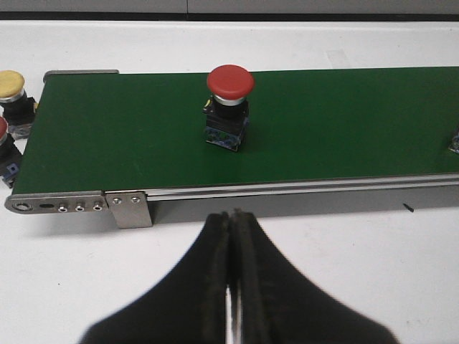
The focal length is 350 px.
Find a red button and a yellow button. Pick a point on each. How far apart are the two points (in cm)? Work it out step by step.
Red button: pixel (230, 82), depth ≈ 28.2 cm
Yellow button: pixel (11, 80), depth ≈ 36.5 cm
Difference across the image ≈ 22.6 cm
Depth difference = 36.5 - 28.2 = 8.3 cm
Distance = √(difference across the image² + depth difference²) = √(22.6² + 8.3²) = 24.1 cm
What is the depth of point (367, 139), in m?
0.354
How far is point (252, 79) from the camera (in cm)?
28.7
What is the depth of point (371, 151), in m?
0.345
